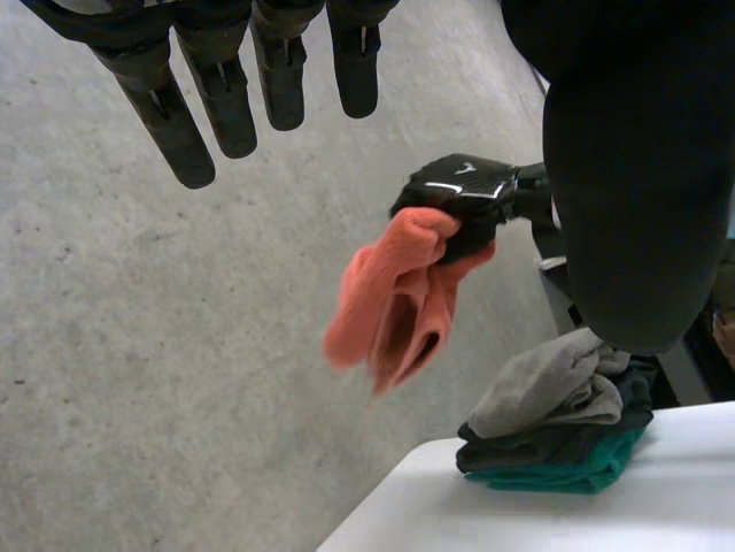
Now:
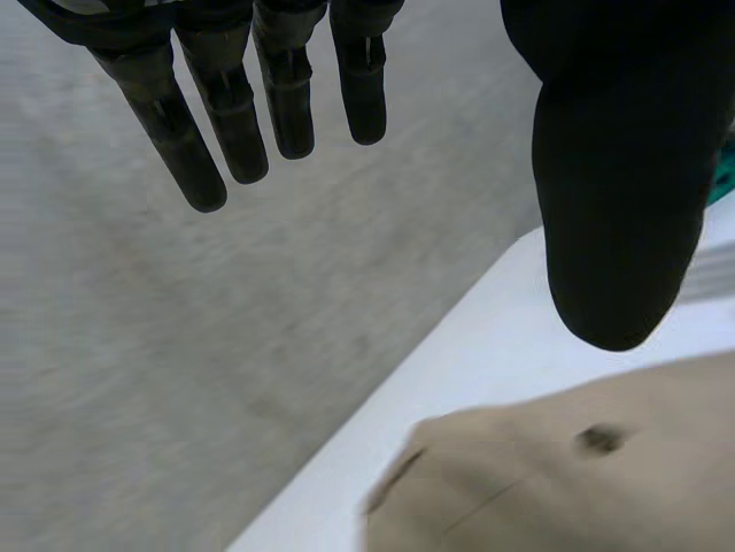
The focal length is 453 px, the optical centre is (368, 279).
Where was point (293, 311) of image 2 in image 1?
[165, 522]
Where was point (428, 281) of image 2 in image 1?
[323, 488]
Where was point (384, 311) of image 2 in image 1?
[269, 523]
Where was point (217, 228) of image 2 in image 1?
[100, 413]
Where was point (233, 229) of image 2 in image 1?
[120, 416]
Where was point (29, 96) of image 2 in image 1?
out of view
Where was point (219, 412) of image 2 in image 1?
out of view
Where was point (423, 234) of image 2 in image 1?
[325, 433]
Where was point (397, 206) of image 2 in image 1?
[305, 401]
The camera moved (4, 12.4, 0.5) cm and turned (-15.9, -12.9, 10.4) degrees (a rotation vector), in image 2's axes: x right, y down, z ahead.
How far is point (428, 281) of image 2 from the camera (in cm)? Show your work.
In image 1: (323, 488)
Lens distortion: small
Without the rotation = (323, 488) rotated by (15.9, 12.9, -10.4) degrees = (450, 347)
Parallax in y = 347 - 281 = 66 px
Pixels from centre = 347 - 279 = 68 px
Depth = (focal length * move down - pixels from centre * move ahead) / parallax = (453 * 12.4 - 68 * 0.5) / 66 = (5617.2 - 34) / 66 = 5583.2 / 66 = 84.6 cm
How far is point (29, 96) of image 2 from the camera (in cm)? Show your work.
In image 1: out of view, so can't triangulate
Depth by eye ≈ 59.9 cm
